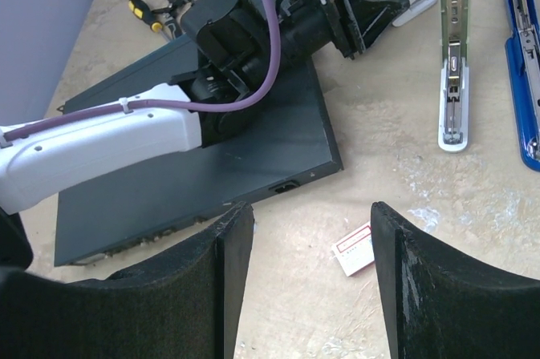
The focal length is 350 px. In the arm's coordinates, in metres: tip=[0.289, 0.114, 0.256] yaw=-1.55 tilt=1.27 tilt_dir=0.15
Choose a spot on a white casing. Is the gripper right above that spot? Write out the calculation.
White casing: at (83, 150)
Spot straight below the gripper: (407, 261)
Offset right in the picture ≈ -0.240 m
Offset up in the picture ≈ 0.085 m
Picture right, in the arm's axes = (cos(yaw), sin(yaw)) = (cos(-1.55), sin(-1.55)) = (0.021, -1.000)
Picture up, in the arm's axes = (-sin(yaw), cos(yaw)) = (1.000, 0.021)
Move = offset right · picture right + offset up · picture up = -0.240 · (0.021, -1.000) + 0.085 · (1.000, 0.021) = (0.080, 0.242) m
Goal = tip + move = (0.289, 0.114) + (0.080, 0.242) = (0.369, 0.356) m
Length of the move = √(0.080² + 0.242²) = 0.255 m
Lined up (within 0.02 m)? 0.255 ≥ 0.02, so no
